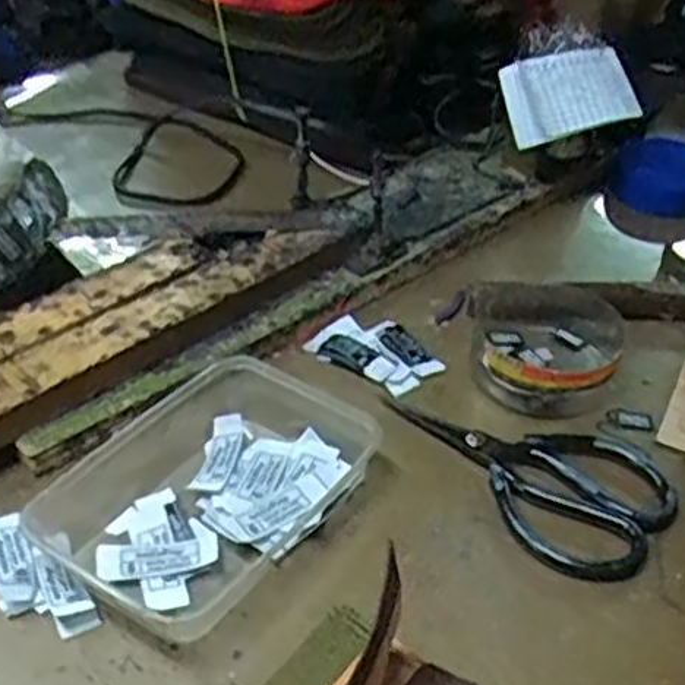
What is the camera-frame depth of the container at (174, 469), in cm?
49.0
